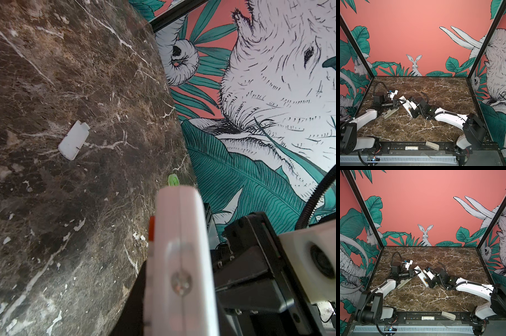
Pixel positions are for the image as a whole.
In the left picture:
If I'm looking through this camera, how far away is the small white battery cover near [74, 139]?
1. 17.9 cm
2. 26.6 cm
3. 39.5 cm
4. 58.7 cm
2
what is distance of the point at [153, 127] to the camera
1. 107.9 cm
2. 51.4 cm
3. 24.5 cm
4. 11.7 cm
2
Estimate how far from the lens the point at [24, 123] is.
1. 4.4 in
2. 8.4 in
2
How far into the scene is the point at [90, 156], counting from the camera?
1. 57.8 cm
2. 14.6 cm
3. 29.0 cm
3
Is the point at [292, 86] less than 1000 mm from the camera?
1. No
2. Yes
2
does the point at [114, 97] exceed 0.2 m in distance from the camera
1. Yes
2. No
1
